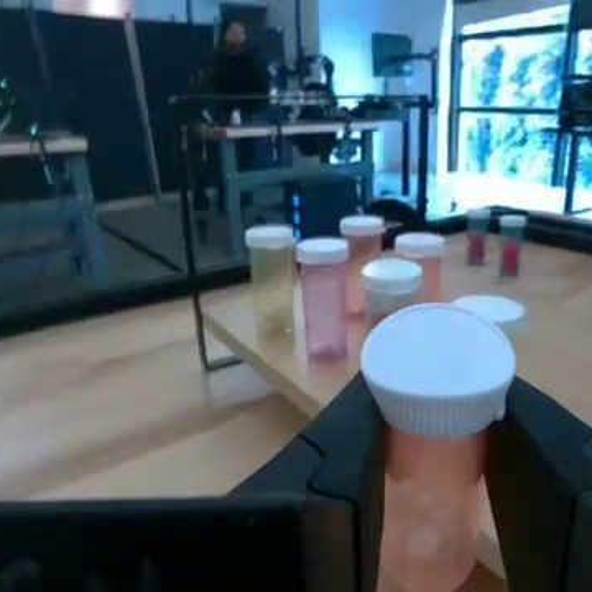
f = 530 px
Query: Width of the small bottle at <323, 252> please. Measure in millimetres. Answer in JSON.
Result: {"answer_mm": 22}
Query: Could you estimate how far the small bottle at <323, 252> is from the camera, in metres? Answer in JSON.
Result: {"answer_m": 0.266}
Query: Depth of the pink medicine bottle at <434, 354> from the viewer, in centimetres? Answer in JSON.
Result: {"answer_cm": 8.9}
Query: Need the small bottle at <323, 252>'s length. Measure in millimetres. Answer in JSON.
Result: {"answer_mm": 63}
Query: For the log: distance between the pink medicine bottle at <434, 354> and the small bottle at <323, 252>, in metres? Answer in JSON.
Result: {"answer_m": 0.183}
